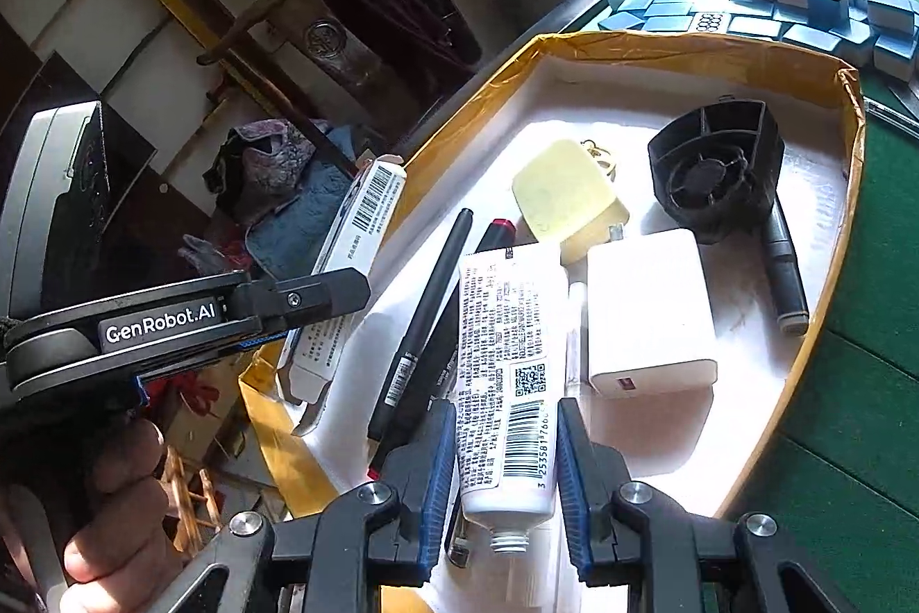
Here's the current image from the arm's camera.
1. If the camera turned away from the black fan by mistake, from which edge of the view would the black fan leave, left or right?
Right
2. With zero at the image's left edge, would a horizontal ruler reading at the white charger exceed one at the white tube?
Yes
3. Scanning the photo bottom row first and moving up, which gets encountered earlier, the white tube or the black fan?
The white tube
4. From the camera's view, which side of the white charger should I push, right or left, to slide it away from the white tube?
Left
